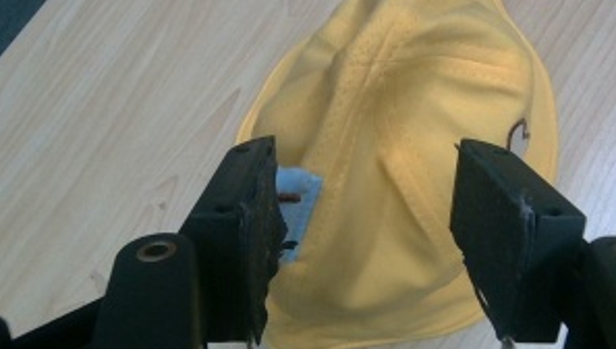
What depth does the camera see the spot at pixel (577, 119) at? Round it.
25 centimeters

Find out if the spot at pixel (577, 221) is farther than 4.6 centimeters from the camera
Yes

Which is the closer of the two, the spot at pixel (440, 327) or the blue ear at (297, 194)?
The blue ear at (297, 194)

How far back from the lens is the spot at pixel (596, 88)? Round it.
25 centimeters

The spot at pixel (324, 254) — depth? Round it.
17 centimeters

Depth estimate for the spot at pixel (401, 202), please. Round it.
18 centimeters

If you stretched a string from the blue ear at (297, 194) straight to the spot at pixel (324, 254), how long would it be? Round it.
3 centimeters

